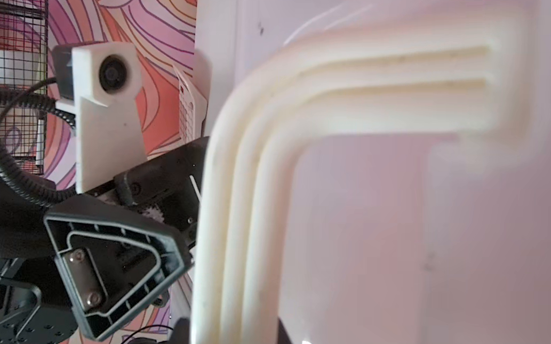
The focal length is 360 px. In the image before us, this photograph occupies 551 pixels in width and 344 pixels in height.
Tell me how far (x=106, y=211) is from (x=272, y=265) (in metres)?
0.110

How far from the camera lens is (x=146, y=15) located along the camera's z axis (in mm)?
669

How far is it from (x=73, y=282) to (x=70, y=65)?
109 millimetres

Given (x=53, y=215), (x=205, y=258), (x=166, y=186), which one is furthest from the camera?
(x=166, y=186)

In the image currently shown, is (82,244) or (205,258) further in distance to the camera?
(82,244)

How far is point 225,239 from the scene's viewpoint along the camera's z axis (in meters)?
0.076

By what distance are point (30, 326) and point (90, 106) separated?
18.0cm

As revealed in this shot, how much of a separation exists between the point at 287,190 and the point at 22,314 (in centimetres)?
28.0

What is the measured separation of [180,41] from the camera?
28.00 inches

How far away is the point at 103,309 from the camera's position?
0.170 metres

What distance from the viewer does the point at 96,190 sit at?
20.6cm

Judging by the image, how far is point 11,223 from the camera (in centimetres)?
21.9

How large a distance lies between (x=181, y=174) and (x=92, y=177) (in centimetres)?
5.6

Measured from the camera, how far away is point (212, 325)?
0.077 meters

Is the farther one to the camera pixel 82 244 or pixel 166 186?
pixel 166 186

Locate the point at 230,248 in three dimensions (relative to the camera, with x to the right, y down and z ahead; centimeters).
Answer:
(-1.0, 1.5, 7.6)

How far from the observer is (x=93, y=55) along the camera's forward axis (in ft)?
0.596

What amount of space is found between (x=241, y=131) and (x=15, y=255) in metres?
0.231

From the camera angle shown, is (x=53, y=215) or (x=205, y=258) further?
(x=53, y=215)

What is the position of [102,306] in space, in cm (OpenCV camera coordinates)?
(-8.5, 6.1, 17.1)

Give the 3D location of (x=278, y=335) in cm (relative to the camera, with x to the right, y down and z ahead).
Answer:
(0.0, 3.3, 8.4)

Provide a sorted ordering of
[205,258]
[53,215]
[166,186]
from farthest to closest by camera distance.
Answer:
[166,186] → [53,215] → [205,258]

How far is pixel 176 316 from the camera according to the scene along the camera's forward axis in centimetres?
69.5
